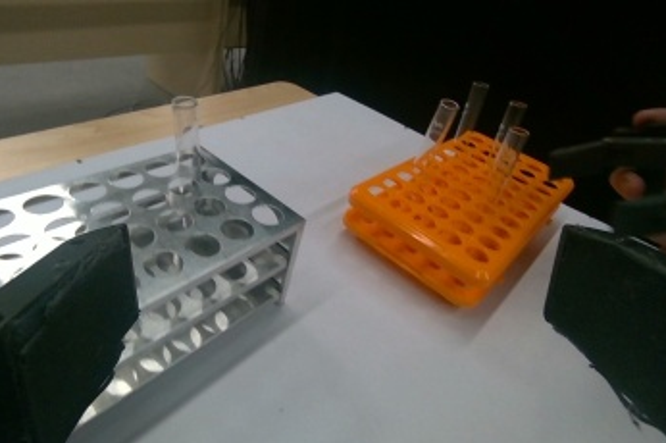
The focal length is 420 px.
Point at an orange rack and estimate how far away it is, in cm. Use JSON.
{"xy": [451, 228], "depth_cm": 31.7}
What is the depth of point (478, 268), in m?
0.28
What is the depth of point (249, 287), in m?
0.24
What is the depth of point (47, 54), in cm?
136.2
